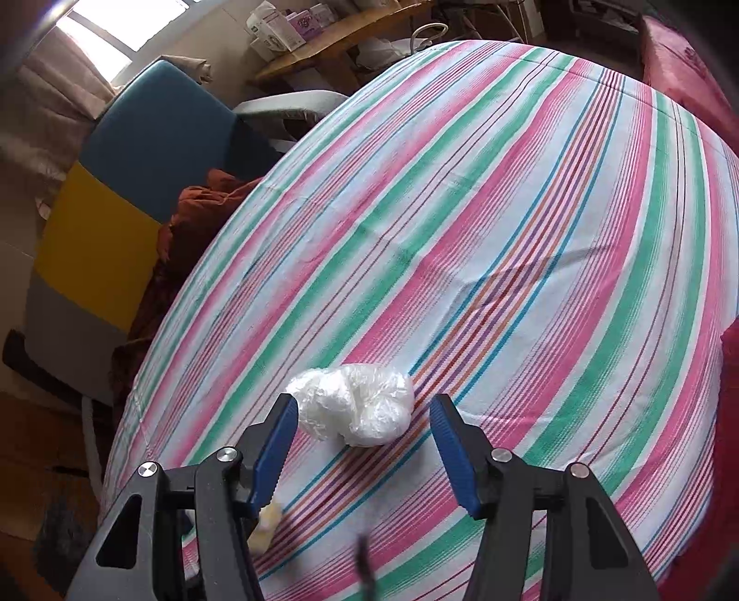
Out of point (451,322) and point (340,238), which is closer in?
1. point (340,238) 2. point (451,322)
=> 2. point (451,322)
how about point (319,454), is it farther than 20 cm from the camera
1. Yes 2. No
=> 2. No
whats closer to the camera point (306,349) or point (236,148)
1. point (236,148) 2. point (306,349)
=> 2. point (306,349)
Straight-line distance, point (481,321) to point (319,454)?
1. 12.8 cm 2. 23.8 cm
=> 1. 12.8 cm
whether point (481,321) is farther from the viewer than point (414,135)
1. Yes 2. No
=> 2. No
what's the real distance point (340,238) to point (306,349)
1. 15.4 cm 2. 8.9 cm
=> 2. 8.9 cm
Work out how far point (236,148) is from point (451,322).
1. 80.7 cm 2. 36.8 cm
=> 1. 80.7 cm
